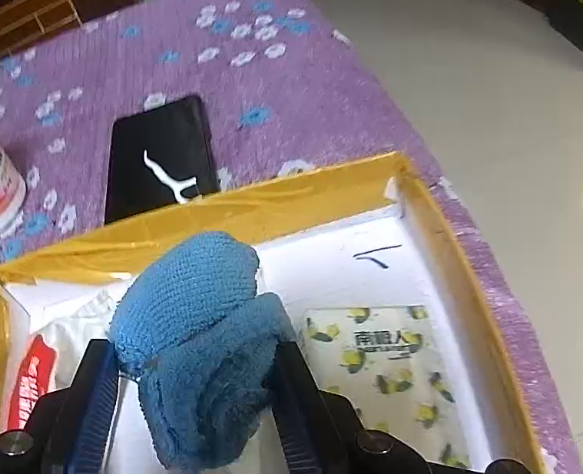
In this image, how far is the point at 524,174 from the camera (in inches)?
49.74

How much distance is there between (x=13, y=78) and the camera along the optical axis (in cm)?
47.9

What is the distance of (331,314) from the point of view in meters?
0.176

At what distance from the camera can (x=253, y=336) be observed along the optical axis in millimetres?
107

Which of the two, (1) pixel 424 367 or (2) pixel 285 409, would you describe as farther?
(1) pixel 424 367

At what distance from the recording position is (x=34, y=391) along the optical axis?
0.557 feet

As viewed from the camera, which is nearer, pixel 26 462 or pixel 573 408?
pixel 26 462

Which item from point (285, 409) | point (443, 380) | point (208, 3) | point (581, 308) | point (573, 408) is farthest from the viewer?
point (581, 308)

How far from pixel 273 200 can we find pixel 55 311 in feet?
0.451

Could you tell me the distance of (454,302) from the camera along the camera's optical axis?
189mm

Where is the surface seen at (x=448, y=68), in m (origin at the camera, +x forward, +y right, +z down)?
(1.641, 0.615, -0.615)

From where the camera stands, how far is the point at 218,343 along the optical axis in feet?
0.334

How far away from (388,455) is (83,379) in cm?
6.5

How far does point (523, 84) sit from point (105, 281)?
5.587ft

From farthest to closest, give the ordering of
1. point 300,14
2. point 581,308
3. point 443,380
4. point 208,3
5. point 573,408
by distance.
point 581,308, point 573,408, point 208,3, point 300,14, point 443,380

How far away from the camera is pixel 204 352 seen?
100mm

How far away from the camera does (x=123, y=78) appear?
0.422 m

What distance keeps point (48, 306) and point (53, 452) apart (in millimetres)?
195

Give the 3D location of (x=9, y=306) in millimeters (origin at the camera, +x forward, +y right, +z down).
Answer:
(229, -156, 41)

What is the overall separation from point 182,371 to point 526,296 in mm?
1104

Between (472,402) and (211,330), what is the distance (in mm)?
119

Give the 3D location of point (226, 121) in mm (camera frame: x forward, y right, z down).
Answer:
(337, -46, -84)

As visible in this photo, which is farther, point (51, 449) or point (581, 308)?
point (581, 308)
